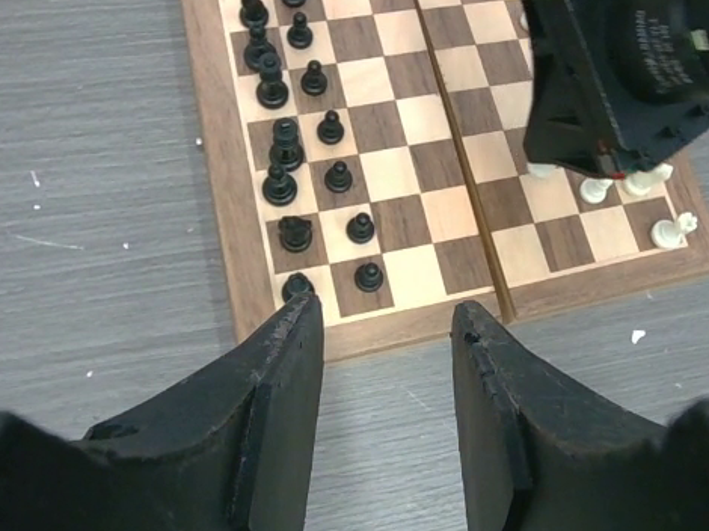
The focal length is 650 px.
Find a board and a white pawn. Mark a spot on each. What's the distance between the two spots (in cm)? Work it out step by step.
Board: pixel (397, 150), depth ~ 38.3 cm
White pawn: pixel (669, 234), depth ~ 38.6 cm
Difference in the image plane ~ 16.9 cm
Depth difference = 38.6 - 38.3 = 0.3 cm
Straight-line distance = sqrt(difference in the image plane**2 + depth difference**2) = sqrt(16.9**2 + 0.3**2) = 16.9 cm
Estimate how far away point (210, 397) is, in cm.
8.8
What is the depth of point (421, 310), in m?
0.357
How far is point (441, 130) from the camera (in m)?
0.391
